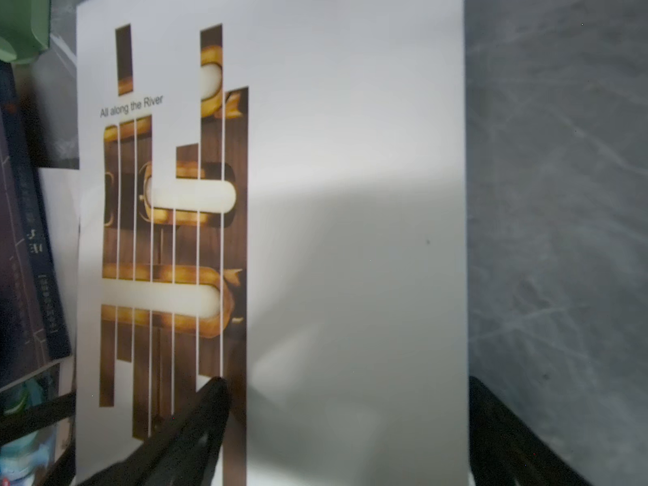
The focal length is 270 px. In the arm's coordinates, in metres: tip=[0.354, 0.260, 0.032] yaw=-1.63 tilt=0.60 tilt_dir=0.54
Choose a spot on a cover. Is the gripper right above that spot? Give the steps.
Cover: at (340, 211)
Spot straight below the gripper: (338, 391)
Error right in the image: about 0.004 m
Error up in the image: about 0.057 m
Image right, in the arm's axes = (cos(yaw), sin(yaw)) = (cos(-1.63), sin(-1.63)) = (-0.059, -0.998)
Image up, in the arm's axes = (-sin(yaw), cos(yaw)) = (0.998, -0.059)
Move = error right * image right + error up * image up = 0.004 * (-0.059, -0.998) + 0.057 * (0.998, -0.059) = (0.057, -0.007) m
New position = tip + move = (0.354, 0.260) + (0.057, -0.007) = (0.411, 0.253) m
Length of the move = sqrt(0.057^2 + (-0.007)^2) = 0.057 m
Lined up (within 0.02 m)? 0.057 >= 0.02, so no
